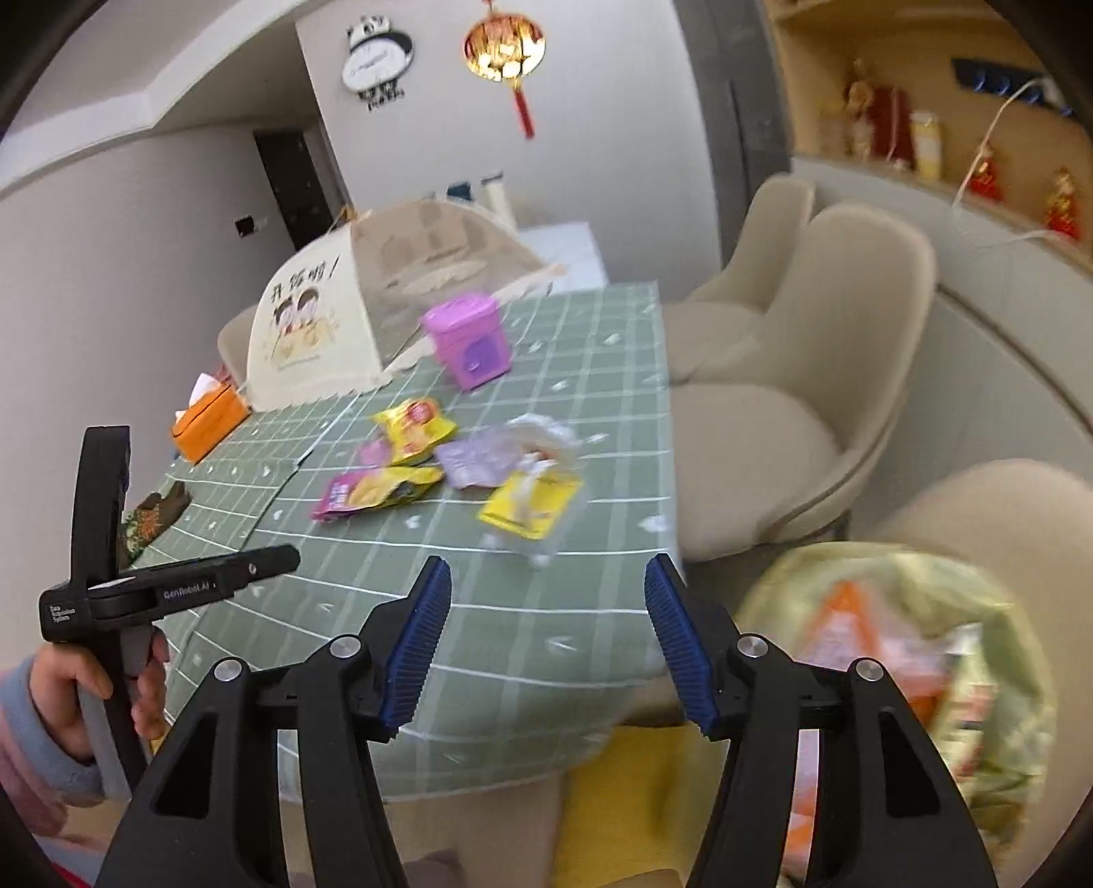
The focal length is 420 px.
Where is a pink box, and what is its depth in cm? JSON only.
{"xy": [464, 328], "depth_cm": 43.4}
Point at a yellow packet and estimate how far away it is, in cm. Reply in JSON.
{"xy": [415, 427], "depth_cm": 41.9}
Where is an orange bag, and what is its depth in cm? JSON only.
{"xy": [210, 421], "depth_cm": 58.2}
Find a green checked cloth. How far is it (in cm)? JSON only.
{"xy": [544, 655], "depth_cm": 23.3}
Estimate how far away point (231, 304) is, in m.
2.149
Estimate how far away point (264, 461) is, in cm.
49.8
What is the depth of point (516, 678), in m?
0.225
